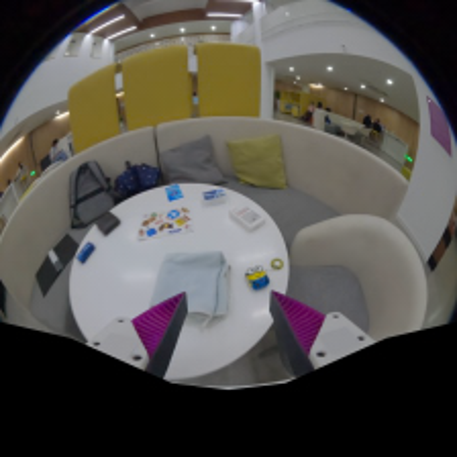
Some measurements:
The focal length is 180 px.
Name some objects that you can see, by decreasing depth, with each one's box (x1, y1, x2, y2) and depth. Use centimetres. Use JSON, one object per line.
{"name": "yellow-green pillow", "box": [226, 135, 288, 188], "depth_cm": 122.8}
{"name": "gray backpack", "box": [69, 161, 114, 229], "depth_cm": 100.0}
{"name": "blue card", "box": [165, 184, 184, 202], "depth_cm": 80.4}
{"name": "blue and white packet", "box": [202, 190, 226, 204], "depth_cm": 71.6}
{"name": "sticker sheet", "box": [139, 208, 194, 241], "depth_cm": 65.6}
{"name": "white calculator", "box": [231, 206, 265, 231], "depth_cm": 63.7}
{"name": "black wallet", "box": [96, 212, 120, 235], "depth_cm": 62.5}
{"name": "dark blue case", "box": [78, 243, 96, 263], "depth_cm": 53.0}
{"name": "yellow tape roll", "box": [271, 259, 284, 269], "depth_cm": 51.8}
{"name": "light blue cloth", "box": [151, 251, 229, 322], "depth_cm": 48.0}
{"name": "yellow and blue toy", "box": [245, 265, 269, 290], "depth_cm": 45.9}

